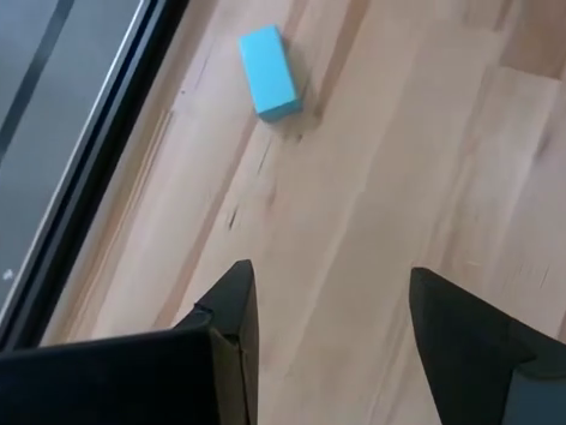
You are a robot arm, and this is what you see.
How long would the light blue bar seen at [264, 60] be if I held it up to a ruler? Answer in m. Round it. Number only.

0.06

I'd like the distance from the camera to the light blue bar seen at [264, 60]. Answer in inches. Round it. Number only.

10

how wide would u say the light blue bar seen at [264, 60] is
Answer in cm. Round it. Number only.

3

